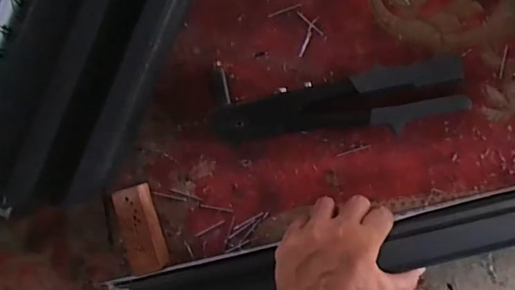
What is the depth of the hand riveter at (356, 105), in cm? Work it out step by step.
Endpoints: (210, 123), (461, 86)
True size ≈ 25.4 cm
Apparent size = √((461 − 210)² + (123 − 86)²) = 254 px
Focal length ≈ 470 px
Depth = focal length × true size ÷ apparent size = 470 × 25.4 ÷ 254 = 47.0 cm
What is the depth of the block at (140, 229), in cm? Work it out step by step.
Endpoints: (127, 187), (153, 272)
True size ≈ 9.1 cm
Apparent size = √((153 − 127)² + (272 − 187)²) = 89 px
Depth = focal length × true size ÷ apparent size = 470 × 9.1 ÷ 89 = 48.1 cm
